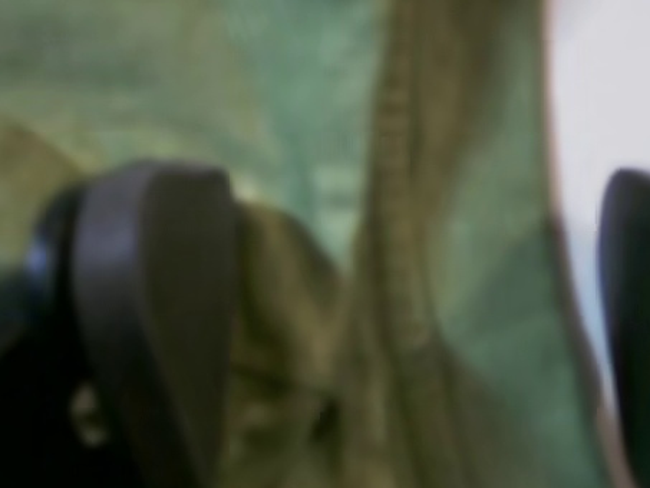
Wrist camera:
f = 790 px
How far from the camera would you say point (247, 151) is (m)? 0.113 meters.
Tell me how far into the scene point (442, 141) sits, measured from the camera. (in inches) 4.2 inches.
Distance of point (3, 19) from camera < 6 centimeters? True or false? False.
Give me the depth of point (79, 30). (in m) 0.121 meters.
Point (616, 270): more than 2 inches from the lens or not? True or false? True.
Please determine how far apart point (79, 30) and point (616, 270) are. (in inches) 3.3 inches.
